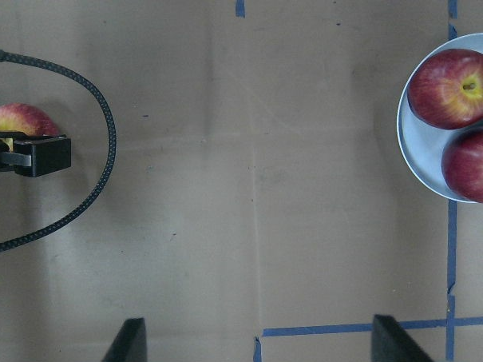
1. If someone looks at a mirrored copy of this photo, which side, right or left, should they search for the apple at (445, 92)?
[A] left
[B] right
[A]
2. Sweeping sideways from the photo's centre, which direction gets you to the apple before you hit the edge, right or left?
[A] left
[B] right
[B]
3. Where, left or right, would the plate at (423, 141) be in a top-bottom flipped copy of the picture?
[A] right
[B] left
[A]
